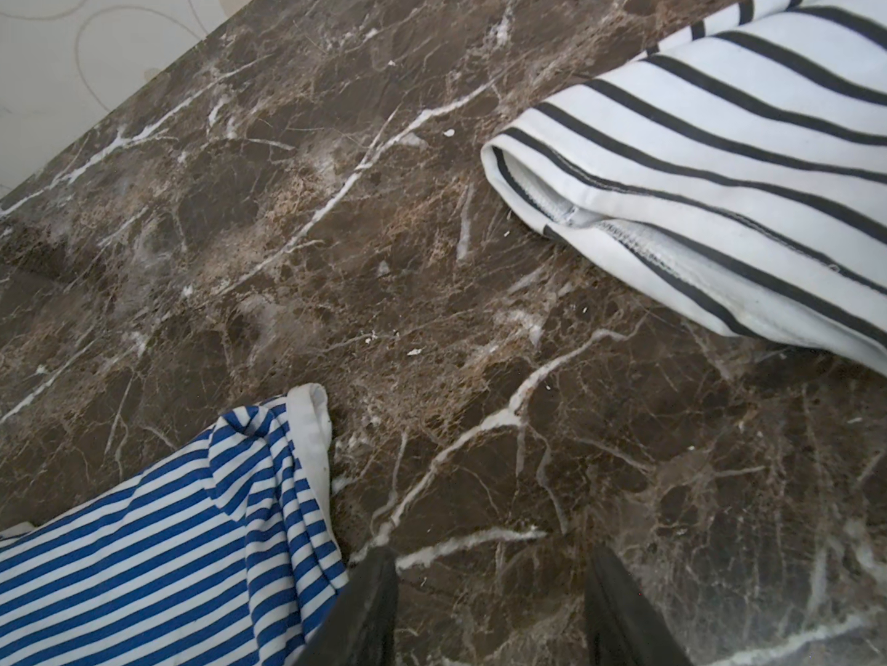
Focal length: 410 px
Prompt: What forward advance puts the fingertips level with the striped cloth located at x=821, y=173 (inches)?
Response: Roughly 4.2 in

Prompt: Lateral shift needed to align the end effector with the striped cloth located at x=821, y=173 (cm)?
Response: 12.9 cm to the right

